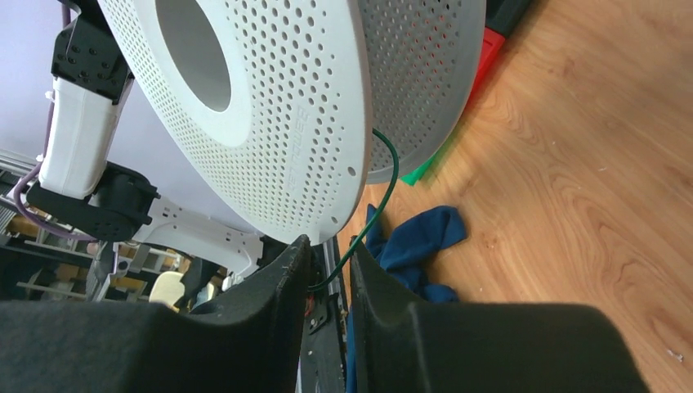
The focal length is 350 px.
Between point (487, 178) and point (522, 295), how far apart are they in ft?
0.512

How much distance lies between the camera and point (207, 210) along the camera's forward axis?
926 millimetres

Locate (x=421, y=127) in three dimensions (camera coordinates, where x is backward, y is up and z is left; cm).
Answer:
(-16.6, 3.2, -3.7)

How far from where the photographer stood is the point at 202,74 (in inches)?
6.27

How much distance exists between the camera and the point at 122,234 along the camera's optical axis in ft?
1.608

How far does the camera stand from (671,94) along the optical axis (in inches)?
12.31

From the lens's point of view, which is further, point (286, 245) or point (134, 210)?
point (286, 245)

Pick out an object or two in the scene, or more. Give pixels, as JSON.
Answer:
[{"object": "cable", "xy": [390, 191]}]

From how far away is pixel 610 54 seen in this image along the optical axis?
1.221ft

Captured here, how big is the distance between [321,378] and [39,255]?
15.389 ft

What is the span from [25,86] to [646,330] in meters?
1.011

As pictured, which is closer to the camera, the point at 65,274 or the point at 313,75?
the point at 313,75

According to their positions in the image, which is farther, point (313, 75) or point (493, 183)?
point (493, 183)

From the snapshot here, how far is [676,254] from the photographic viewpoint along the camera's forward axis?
0.271 meters

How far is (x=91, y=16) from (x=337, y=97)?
31.6 centimetres

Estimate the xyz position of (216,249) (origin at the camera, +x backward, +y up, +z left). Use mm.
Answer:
(-572, -89, 207)

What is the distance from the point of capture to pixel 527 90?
0.448 m

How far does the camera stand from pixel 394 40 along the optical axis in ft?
0.479
